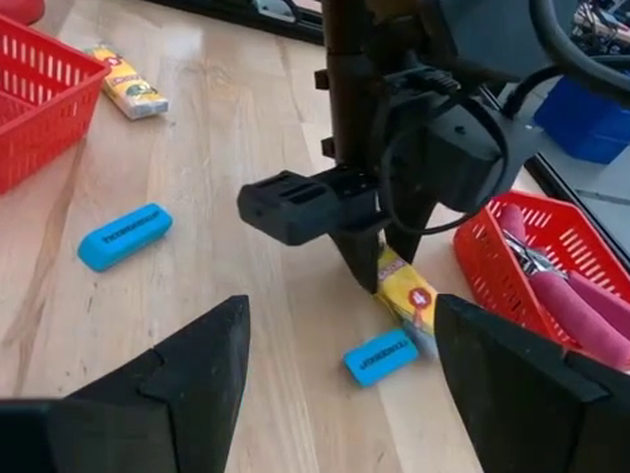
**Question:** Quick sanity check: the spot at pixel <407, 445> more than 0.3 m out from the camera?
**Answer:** no

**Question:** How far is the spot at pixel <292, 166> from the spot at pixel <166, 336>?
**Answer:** 0.203 m

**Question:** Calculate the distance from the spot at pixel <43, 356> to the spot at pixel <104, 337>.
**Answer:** 0.029 m

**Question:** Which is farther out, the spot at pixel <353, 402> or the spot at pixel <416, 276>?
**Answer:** the spot at pixel <416, 276>

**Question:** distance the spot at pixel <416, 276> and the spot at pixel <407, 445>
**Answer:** 0.109 m

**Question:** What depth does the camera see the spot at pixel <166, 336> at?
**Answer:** 0.241 m

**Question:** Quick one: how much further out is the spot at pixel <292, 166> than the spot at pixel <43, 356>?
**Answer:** 0.182 m

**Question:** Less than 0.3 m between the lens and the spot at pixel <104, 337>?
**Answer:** yes

